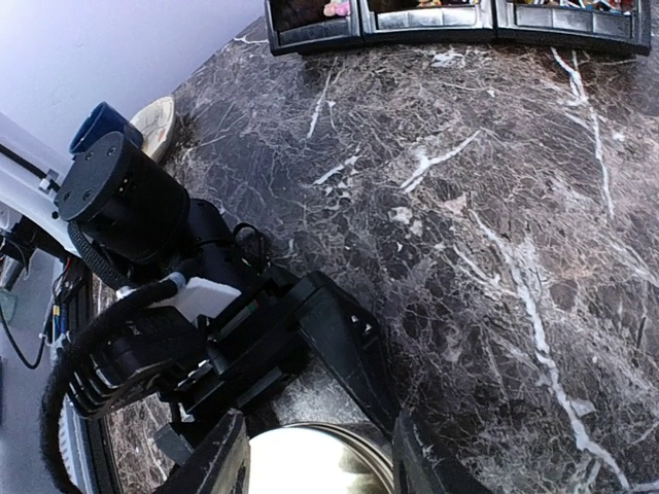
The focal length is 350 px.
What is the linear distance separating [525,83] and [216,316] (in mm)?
261

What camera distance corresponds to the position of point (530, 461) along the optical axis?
0.417 feet

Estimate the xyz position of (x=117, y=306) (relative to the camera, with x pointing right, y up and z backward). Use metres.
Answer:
(-0.062, -0.018, -0.096)

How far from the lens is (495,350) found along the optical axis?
160 mm

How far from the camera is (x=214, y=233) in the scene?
0.220 meters

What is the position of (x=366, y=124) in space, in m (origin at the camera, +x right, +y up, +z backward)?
(0.037, 0.100, -0.272)

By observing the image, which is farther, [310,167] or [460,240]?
[310,167]

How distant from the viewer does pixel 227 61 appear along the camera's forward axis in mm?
474

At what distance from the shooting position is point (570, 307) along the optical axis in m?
0.148

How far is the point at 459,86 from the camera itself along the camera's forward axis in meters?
0.242

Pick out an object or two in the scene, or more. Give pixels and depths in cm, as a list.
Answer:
- lid [319, 463]: 11.5 cm

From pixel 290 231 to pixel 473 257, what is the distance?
0.132 m

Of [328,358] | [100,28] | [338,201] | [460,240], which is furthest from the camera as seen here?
[100,28]

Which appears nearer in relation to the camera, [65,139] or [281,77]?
[281,77]

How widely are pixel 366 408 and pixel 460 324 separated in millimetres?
73

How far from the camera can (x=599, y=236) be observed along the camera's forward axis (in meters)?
0.153

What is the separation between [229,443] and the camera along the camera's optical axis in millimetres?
75

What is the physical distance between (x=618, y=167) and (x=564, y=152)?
1.47 inches
